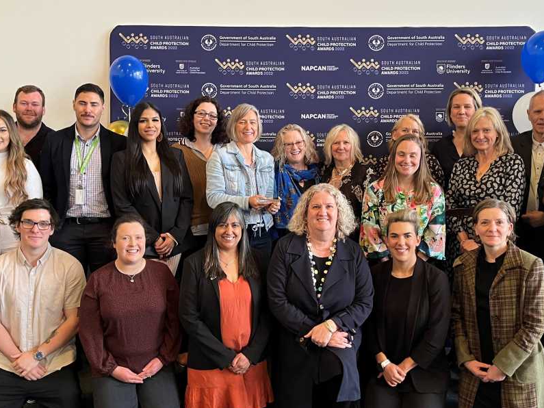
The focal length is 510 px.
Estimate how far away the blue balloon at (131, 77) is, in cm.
375.0
